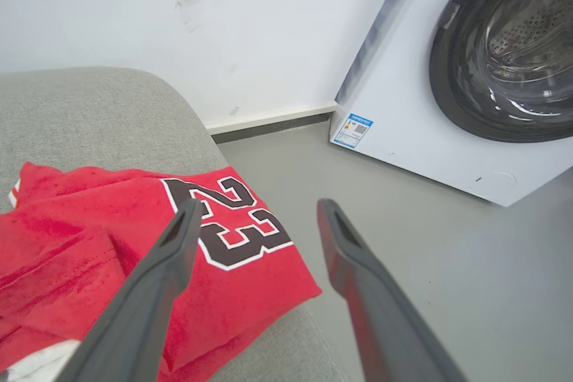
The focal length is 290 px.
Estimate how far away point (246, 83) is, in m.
0.697
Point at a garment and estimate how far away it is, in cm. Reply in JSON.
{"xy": [35, 263], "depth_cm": 16.0}
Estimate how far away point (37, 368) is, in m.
0.151
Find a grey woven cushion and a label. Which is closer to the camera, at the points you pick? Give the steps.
Grey woven cushion: at (67, 119), depth: about 28.8 cm
Label: at (355, 127), depth: about 87.6 cm
Comparison: 28.8 < 87.6
Closer to the camera: grey woven cushion
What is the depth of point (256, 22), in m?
0.592
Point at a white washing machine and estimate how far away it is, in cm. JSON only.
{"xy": [487, 94], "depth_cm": 67.5}
